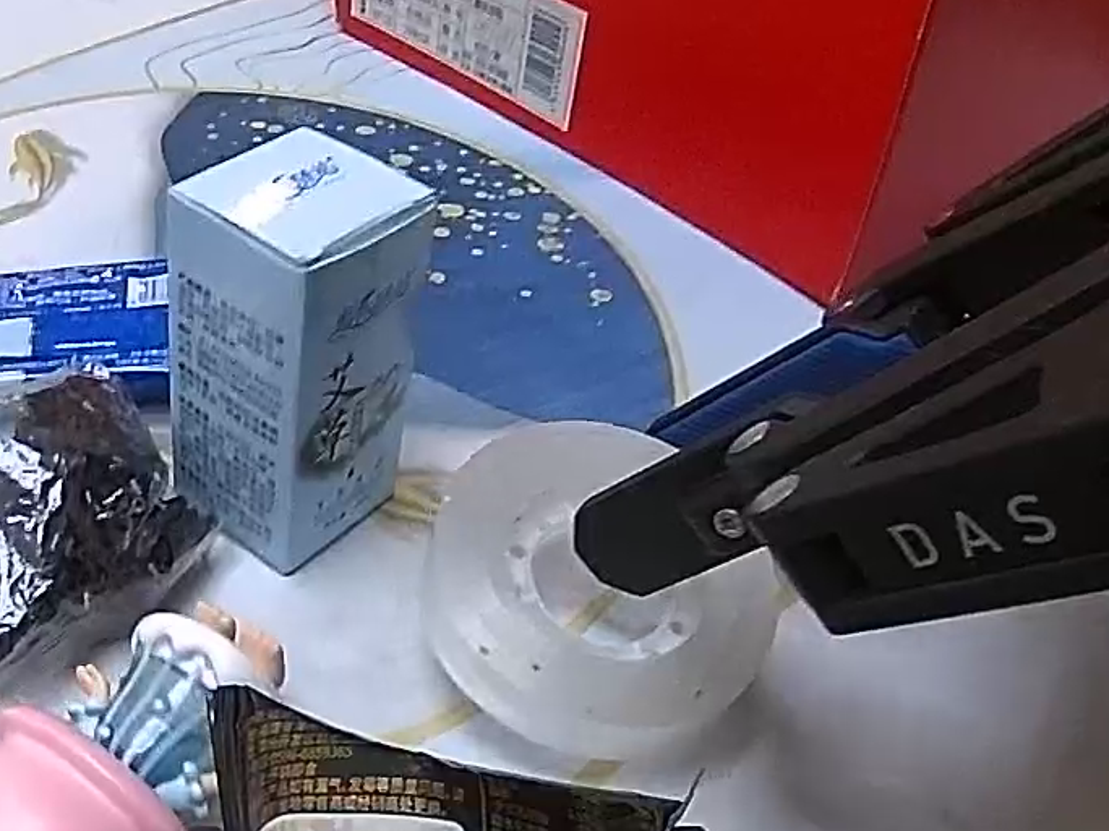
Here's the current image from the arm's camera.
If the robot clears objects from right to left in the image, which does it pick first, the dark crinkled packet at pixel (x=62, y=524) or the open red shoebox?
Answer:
The open red shoebox
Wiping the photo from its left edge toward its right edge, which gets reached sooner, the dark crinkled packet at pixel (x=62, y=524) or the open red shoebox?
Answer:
The dark crinkled packet
